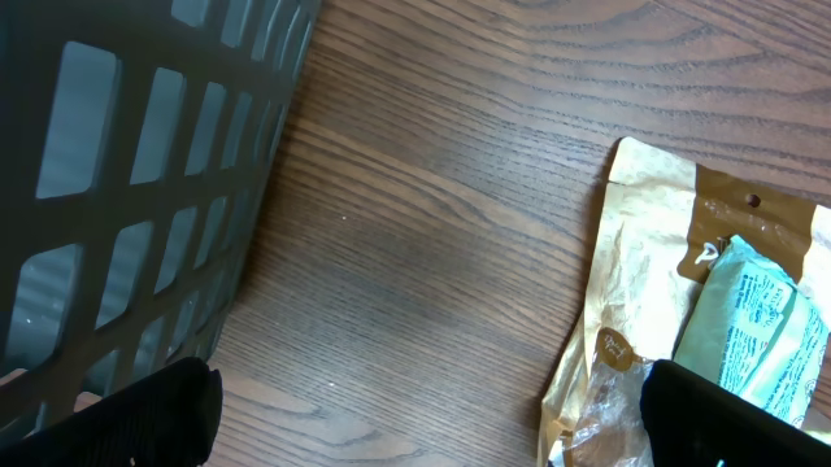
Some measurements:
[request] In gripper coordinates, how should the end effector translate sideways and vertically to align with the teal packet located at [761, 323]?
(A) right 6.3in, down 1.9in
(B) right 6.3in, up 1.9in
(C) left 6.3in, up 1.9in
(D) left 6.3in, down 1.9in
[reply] A
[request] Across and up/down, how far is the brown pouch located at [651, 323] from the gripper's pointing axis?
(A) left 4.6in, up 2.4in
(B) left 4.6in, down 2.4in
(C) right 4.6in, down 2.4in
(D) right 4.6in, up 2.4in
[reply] C
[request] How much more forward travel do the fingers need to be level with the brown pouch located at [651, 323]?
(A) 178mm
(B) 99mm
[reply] B
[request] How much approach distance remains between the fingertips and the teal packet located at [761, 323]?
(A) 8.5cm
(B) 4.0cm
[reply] A
